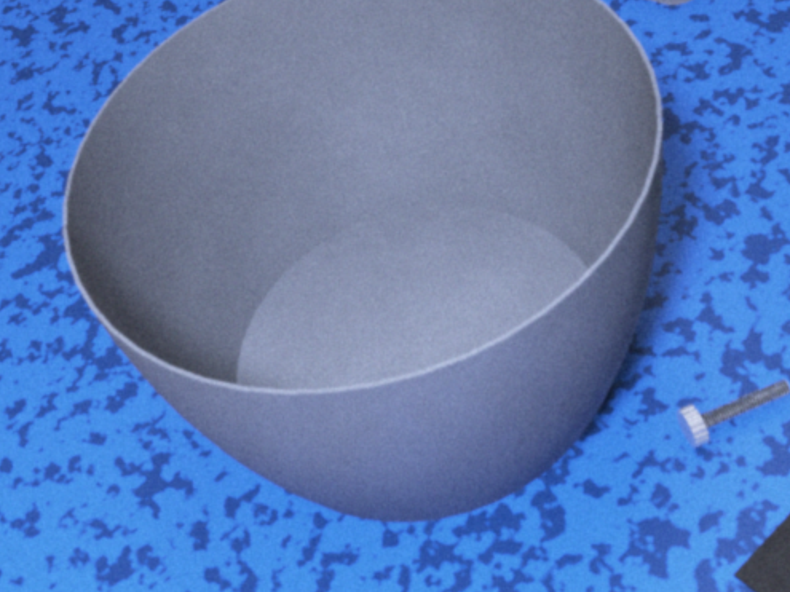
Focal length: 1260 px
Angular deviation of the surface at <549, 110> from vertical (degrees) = 11
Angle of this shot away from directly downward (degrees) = 40
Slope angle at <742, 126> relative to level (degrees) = 0
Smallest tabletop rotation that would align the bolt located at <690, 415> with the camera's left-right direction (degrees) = 20
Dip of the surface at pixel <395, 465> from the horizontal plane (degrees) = 82
